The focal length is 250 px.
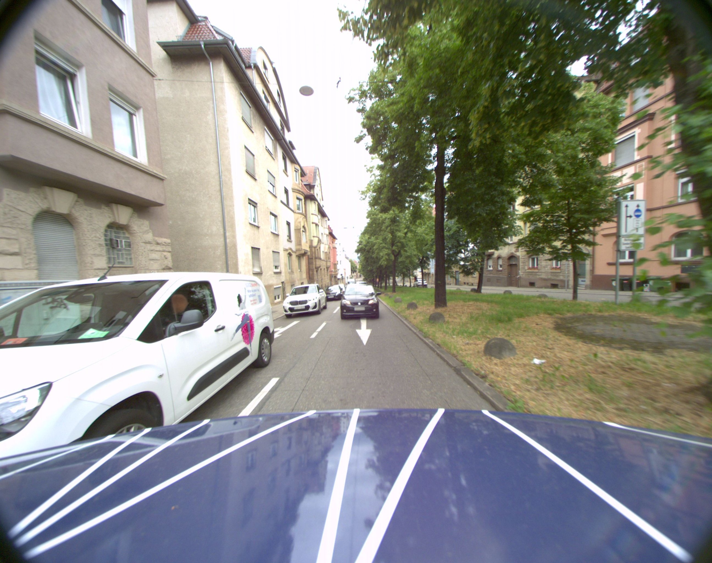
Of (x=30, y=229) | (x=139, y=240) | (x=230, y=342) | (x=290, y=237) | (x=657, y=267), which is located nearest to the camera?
(x=657, y=267)

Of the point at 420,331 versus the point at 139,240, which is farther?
the point at 139,240

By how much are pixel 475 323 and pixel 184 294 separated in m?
6.73

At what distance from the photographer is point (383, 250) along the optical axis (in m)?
21.5

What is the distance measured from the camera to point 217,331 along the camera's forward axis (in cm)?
326

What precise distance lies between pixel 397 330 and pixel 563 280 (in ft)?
73.1

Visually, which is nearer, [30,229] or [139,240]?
[30,229]

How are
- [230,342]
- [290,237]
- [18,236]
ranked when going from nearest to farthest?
[230,342], [18,236], [290,237]

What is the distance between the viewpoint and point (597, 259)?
1908 centimetres

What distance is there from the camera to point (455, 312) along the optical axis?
9423mm

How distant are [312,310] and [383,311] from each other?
12.3ft

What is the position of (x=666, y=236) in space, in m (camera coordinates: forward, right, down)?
(2.03, 2.50, -0.39)

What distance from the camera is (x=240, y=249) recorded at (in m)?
14.5

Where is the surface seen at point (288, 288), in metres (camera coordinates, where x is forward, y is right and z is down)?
(22.87, -6.35, 0.39)

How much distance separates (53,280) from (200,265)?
331 inches

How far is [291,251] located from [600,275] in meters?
25.7

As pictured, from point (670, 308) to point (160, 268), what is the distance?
37.6 feet

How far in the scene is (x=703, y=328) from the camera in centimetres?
202

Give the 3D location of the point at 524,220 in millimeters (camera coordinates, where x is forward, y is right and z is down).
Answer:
(10499, 7028, -2665)

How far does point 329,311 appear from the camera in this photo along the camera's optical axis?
48.6 ft

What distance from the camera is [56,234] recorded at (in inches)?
236

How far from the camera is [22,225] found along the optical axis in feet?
17.1

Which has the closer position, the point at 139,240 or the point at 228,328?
the point at 228,328
